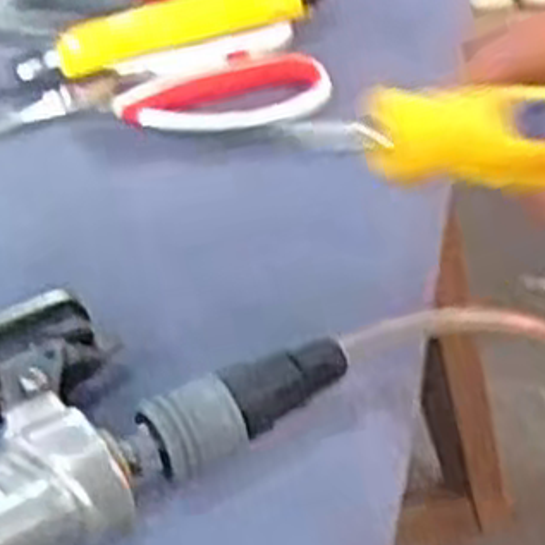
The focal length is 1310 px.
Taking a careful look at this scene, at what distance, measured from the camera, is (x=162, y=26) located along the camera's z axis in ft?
2.024

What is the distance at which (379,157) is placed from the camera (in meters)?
0.360

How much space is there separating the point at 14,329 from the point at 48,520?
3.37 inches

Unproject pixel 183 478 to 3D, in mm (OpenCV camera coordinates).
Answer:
(-28, 65, 411)

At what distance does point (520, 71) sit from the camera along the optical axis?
0.381m

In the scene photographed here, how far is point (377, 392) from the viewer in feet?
1.483

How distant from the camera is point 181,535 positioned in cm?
40.3

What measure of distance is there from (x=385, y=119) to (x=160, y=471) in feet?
0.436

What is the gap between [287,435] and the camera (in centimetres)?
42.7

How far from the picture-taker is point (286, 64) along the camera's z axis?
0.611 metres

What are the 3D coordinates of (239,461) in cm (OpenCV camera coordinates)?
(-1.1, 6.1, 41.9)

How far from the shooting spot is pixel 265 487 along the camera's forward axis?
42.0 cm

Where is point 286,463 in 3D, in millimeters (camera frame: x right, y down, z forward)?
(4, 62, 426)

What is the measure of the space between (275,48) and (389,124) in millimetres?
272

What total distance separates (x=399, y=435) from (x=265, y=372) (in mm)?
60

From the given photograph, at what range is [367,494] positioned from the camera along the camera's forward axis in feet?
1.447

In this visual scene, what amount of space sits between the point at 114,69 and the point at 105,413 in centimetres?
21.6
